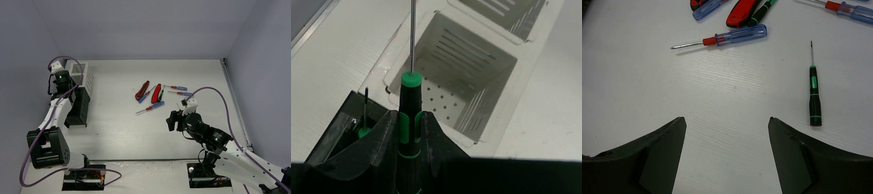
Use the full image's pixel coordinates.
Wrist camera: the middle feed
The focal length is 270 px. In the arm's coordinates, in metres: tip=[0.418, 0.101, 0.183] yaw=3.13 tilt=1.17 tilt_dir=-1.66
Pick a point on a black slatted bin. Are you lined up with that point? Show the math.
Black slatted bin: pixel (334, 142)
Going straight down, the gripper lands at: (408, 117)
Error right in the picture: about -0.043 m
Error up in the picture: about -0.011 m
Picture right, in the arm's axes = (cos(yaw), sin(yaw)) = (cos(3.13), sin(3.13)) = (-1.000, 0.012)
Picture up, in the arm's axes = (-sin(yaw), cos(yaw)) = (-0.012, -1.000)
Move = error right * picture right + error up * picture up = -0.043 * (-1.000, 0.012) + (-0.011) * (-0.012, -1.000) = (0.043, 0.010) m
Target = tip + move = (0.418, 0.101) + (0.043, 0.010) = (0.461, 0.111) m
Distance to move = sqrt(0.043^2 + 0.010^2) = 0.044 m
Lined up (within 0.02 m)? 0.044 >= 0.02, so no
